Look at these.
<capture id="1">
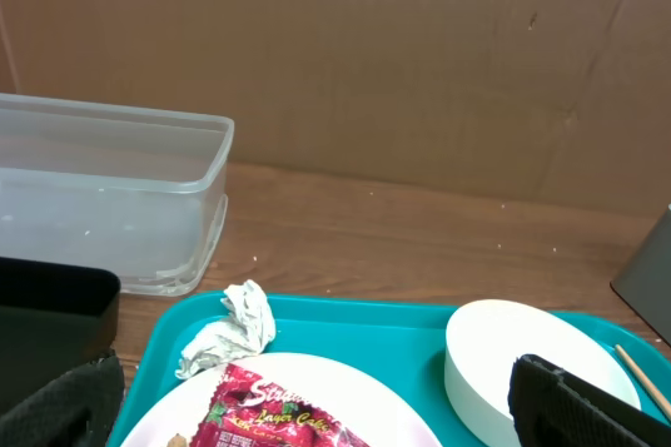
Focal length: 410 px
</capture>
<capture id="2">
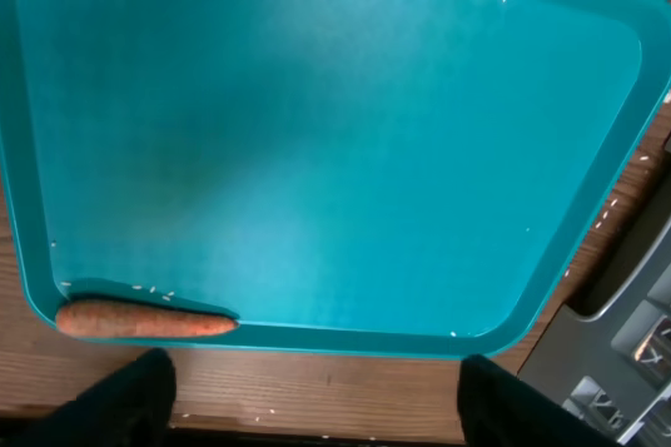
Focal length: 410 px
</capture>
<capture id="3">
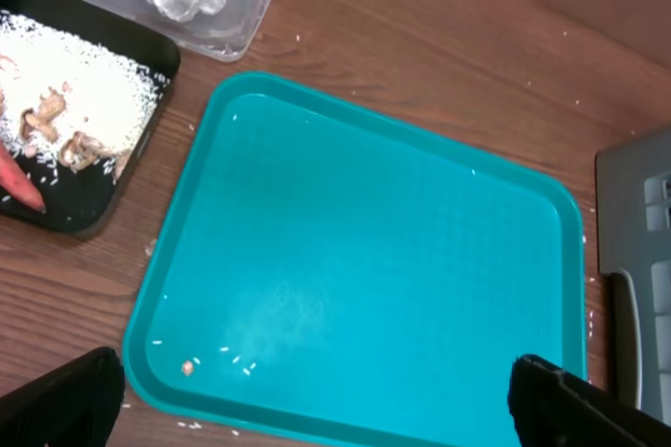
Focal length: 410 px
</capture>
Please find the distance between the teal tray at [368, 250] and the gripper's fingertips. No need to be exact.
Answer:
Approx. 284 mm
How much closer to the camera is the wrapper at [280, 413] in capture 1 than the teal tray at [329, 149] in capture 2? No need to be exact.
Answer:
65 mm
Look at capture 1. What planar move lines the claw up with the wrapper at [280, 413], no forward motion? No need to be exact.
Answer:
Left: 18 mm, down: 105 mm
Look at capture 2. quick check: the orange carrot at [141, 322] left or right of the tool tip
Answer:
Left
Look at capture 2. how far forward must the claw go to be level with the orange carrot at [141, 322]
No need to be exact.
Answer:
Approx. 168 mm
